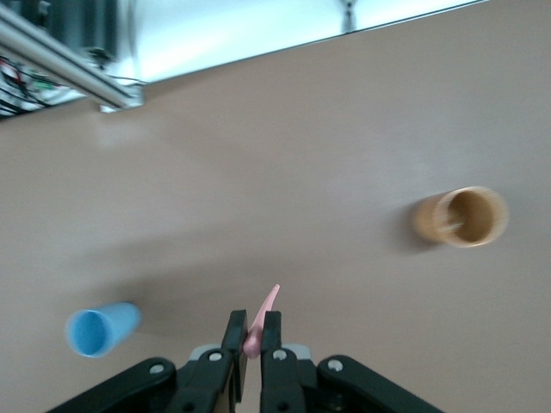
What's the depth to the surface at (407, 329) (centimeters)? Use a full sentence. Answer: The camera sees the surface at (407, 329) at a depth of 57.8 centimeters.
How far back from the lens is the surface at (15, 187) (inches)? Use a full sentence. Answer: The surface at (15, 187) lies at roughly 27.5 inches from the camera.
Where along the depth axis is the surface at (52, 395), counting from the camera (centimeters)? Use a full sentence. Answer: The distance between the lens and the surface at (52, 395) is 67.8 centimeters.
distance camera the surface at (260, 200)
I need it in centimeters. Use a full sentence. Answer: The surface at (260, 200) sits 62.2 centimeters from the camera.
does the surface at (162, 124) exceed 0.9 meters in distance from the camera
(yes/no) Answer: no
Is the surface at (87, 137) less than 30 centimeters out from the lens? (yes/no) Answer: no
